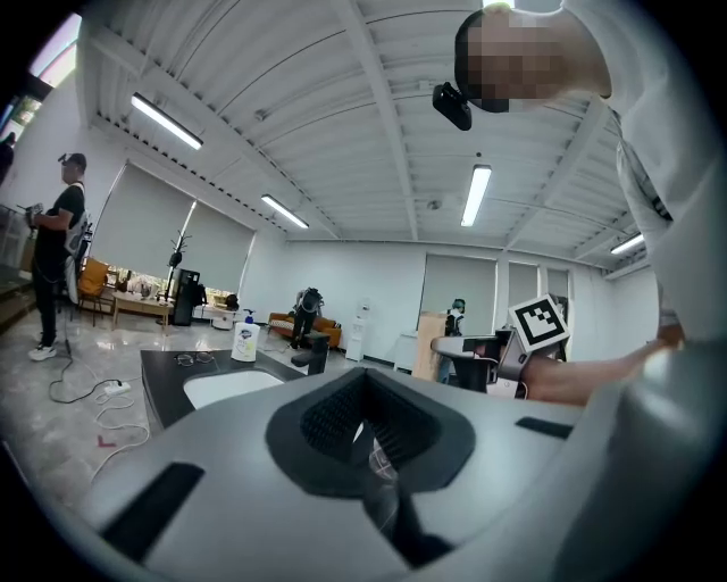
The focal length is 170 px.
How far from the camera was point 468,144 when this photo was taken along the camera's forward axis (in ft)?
4.496

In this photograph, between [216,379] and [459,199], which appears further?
[459,199]

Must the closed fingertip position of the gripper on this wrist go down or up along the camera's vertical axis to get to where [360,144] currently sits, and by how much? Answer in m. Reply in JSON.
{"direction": "up", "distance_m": 1.789}

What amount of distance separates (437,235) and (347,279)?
2.306 m

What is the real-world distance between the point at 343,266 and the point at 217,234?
10.488 ft

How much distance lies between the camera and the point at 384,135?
5.070 ft

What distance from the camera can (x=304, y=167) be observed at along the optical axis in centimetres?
221.4

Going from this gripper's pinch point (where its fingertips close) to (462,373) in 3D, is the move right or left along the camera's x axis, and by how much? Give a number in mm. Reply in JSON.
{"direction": "right", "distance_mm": 154}

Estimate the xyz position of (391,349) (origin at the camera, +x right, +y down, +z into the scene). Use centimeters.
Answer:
(59.4, 130.5, 349.8)

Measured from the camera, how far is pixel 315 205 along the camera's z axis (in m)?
3.254

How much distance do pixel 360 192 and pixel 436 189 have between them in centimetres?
122.2

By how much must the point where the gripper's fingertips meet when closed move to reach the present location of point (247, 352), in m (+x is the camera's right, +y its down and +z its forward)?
(-0.449, 0.194, 0.448)

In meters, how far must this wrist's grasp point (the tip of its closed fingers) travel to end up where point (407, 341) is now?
3.053

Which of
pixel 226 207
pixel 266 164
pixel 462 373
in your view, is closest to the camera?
pixel 462 373

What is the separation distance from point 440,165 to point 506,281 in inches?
109.01

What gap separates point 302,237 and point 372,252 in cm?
217.1

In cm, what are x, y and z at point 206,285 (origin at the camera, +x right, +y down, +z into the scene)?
(-368.3, -5.1, 320.7)

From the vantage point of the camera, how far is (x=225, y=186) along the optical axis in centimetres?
275.6

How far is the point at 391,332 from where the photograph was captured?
3.580 m

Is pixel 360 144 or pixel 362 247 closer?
pixel 360 144

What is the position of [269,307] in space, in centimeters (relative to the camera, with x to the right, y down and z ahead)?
(-280.1, 58.3, 476.8)

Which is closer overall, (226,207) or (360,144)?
(360,144)

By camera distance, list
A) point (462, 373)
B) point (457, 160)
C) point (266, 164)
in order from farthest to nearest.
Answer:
point (266, 164)
point (457, 160)
point (462, 373)

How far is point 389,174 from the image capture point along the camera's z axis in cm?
215.9

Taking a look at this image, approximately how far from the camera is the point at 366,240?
13.315 feet

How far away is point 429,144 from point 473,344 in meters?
2.225

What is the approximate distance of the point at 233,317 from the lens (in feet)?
11.495
